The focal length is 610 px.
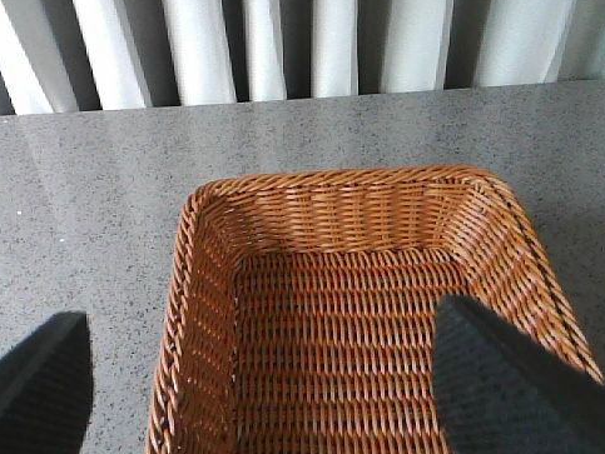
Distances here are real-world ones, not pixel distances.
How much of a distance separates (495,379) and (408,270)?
1.272 ft

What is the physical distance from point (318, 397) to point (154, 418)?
0.111 metres

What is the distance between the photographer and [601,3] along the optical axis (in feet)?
2.105

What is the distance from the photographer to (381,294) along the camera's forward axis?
46.0cm

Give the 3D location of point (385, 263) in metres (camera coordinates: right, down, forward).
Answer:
(0.064, 0.028, 0.483)

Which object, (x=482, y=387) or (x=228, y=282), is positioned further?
(x=228, y=282)

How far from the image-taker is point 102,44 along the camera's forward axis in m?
0.619

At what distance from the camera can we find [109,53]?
2.053ft

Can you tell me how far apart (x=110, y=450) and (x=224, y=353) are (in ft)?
0.300

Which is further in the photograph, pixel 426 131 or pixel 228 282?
pixel 426 131

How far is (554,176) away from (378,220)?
0.195 metres

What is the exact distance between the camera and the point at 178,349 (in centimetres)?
36.6

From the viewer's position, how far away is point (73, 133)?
0.641 metres

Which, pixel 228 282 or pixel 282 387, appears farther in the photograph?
pixel 228 282

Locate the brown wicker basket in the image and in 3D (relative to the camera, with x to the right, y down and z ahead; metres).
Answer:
(338, 183), at (0.028, -0.034, 0.472)

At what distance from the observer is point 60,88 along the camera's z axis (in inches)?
25.97

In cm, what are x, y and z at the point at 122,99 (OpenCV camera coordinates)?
(-20.0, -14.2, 66.8)

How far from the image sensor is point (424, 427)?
387 millimetres
